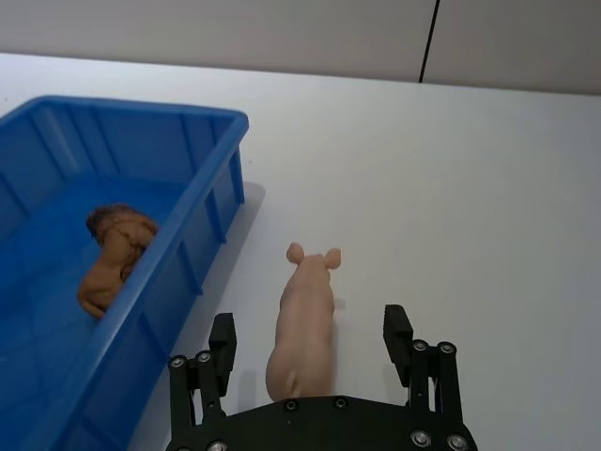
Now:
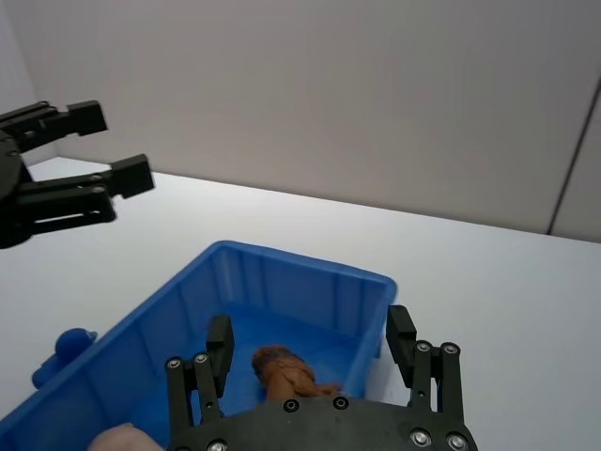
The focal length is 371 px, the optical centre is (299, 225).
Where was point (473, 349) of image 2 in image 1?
[339, 185]
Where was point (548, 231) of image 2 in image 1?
[420, 79]
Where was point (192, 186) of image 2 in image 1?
[28, 67]
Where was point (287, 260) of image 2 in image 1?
[124, 108]
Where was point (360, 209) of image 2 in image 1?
[232, 74]
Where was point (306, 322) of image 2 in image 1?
[165, 183]
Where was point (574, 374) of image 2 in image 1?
[426, 192]
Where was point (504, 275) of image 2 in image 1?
[374, 120]
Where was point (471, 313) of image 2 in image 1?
[340, 155]
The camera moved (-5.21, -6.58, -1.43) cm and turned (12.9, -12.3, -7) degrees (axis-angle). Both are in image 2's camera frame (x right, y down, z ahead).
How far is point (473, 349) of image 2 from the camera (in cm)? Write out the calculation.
Match in image 1: (339, 185)
Lens distortion: small
With the camera's turn undone = (339, 185) rotated by (-12.9, 12.3, 7) degrees = (423, 280)
Shift in y = 280 − 349 = -69 px
Pixels from centre = 280 − 225 = 55 px
Depth = (focal length × move down − pixels from centre × move ahead) ÷ shift = (371 × (-6.58) − 55 × (-1.43)) ÷ (-69) = (-2441.18 − (-78.65)) ÷ (-69) = -2362.53 ÷ (-69) = 34.2 cm
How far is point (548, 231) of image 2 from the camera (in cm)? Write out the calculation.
Match in image 1: (420, 79)
Lens distortion: small
With the camera's turn undone = (420, 79) rotated by (-12.9, 12.3, 7) degrees = (519, 180)
Shift in y = 180 − 231 = -51 px
Pixels from centre = 180 − 225 = -45 px
Depth = (focal length × move down − pixels from centre × move ahead) ÷ shift = (371 × (-6.58) − (-45) × (-1.43)) ÷ (-51) = (-2441.18 − 64.35) ÷ (-51) = -2505.53 ÷ (-51) = 49.1 cm
